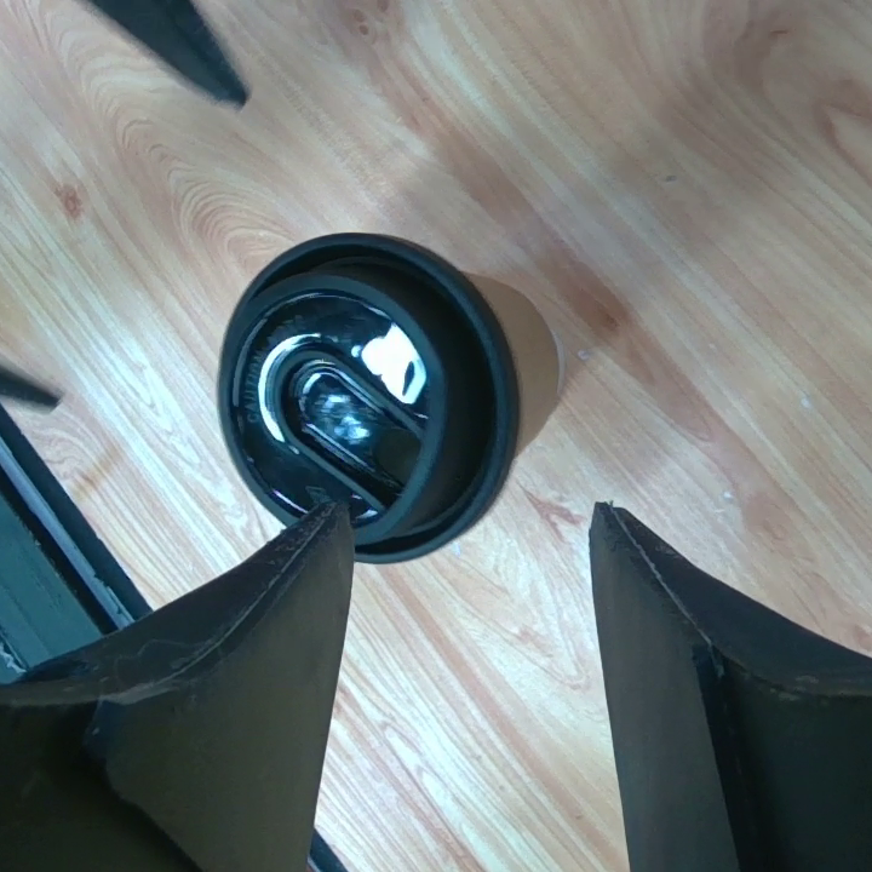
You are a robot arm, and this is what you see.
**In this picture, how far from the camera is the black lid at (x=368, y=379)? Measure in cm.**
19.3 cm, roughly.

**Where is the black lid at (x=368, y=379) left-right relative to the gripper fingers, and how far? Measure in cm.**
Something like 2.4 cm to the left.

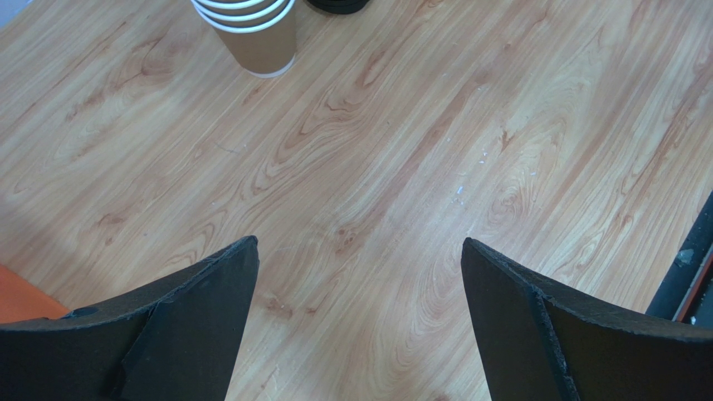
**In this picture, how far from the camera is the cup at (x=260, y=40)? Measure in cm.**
31.6 cm, roughly.

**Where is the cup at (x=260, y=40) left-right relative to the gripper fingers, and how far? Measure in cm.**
Something like 9.0 cm to the left.

